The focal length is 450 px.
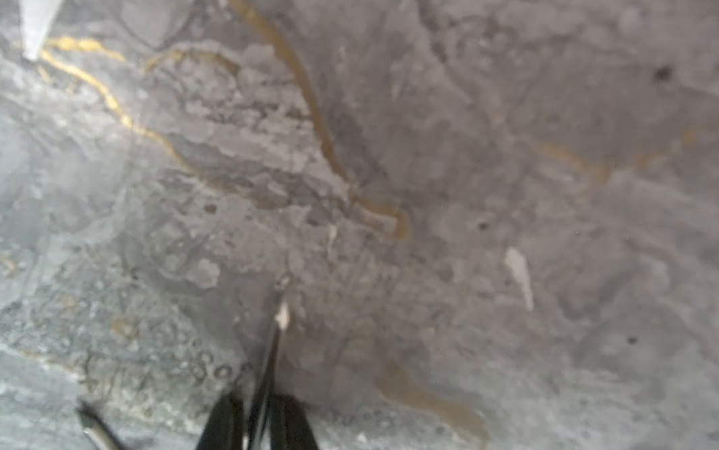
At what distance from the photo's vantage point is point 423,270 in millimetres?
81

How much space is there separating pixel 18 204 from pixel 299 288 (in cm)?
4.9

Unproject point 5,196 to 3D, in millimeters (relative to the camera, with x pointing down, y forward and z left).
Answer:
(-4, 64, 57)

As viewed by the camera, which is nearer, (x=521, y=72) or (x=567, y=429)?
(x=521, y=72)

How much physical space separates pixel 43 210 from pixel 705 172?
3.98 inches

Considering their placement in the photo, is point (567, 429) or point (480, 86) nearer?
point (480, 86)

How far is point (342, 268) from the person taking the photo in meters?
0.079

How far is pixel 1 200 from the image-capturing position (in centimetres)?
6.4

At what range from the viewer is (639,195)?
0.078 metres

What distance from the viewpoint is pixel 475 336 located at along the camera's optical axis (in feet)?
0.299

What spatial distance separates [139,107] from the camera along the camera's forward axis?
59mm

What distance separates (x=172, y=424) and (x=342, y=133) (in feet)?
0.238

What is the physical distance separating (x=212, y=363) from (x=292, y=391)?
17 mm

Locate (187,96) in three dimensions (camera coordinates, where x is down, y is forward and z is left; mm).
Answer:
(-17, 59, 25)

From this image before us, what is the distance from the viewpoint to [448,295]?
0.085 metres

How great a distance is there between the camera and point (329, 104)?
6.3cm

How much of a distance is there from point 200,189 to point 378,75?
31 mm

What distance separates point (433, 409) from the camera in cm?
10.1

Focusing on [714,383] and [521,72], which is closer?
[521,72]

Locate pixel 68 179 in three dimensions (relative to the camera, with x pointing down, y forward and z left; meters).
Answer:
(-0.006, 0.064, 0.046)

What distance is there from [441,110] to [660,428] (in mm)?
82
